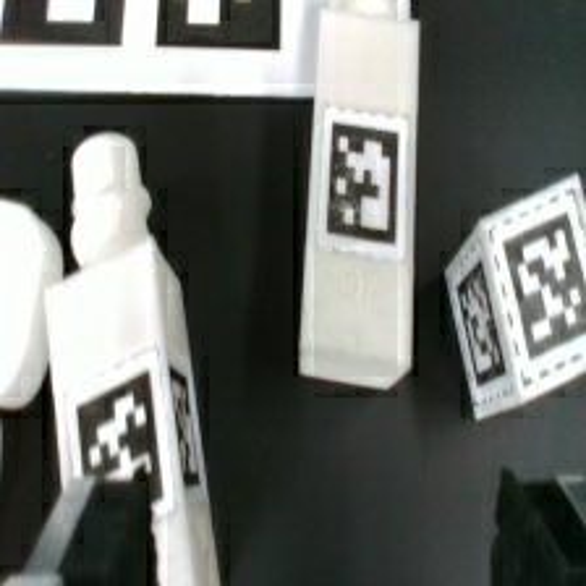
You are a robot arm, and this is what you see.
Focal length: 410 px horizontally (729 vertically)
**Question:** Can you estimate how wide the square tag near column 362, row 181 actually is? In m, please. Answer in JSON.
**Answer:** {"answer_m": 0.024}

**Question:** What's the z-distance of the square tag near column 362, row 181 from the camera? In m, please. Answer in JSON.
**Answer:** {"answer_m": 0.120}

